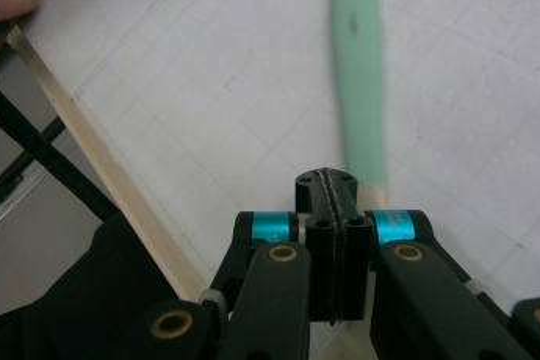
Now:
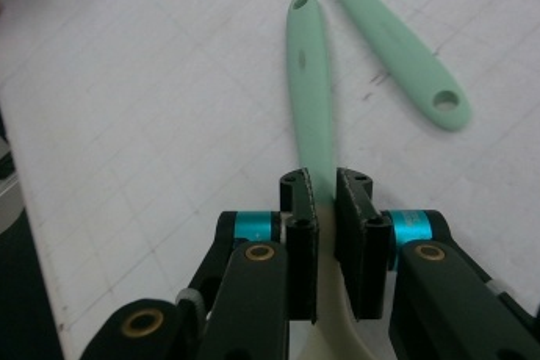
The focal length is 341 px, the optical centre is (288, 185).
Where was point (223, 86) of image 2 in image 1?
[479, 59]
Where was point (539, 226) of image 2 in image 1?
out of view
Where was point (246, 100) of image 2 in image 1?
[537, 74]
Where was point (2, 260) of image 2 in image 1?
[82, 309]
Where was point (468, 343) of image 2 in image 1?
on the gripper
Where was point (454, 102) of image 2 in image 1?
out of view
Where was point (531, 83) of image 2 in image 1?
out of view
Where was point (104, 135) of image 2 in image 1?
[284, 143]
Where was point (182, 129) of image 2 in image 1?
[430, 124]
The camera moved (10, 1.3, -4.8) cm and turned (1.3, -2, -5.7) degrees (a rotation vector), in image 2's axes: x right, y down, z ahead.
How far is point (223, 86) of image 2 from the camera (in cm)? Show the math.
Same point in image 1: (479, 59)
Lens distortion: small
With the camera's turn undone = (479, 59) rotated by (-1.3, 2, 5.7) degrees = (505, 86)
Disparity in x = 505 - 223 = 282 px
Pixels from centre = 505 - 288 = 217 px
Depth = (focal length · move right - pixels from centre · move ahead) / disparity = (341 · 10 - 217 · (-4.8)) / 282 = (3410 - (-1041.6)) / 282 = 4451.6 / 282 = 15.8 cm
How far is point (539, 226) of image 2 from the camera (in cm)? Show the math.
Same point in image 1: out of view, so can't triangulate
Estimated depth ≈ 9.2 cm
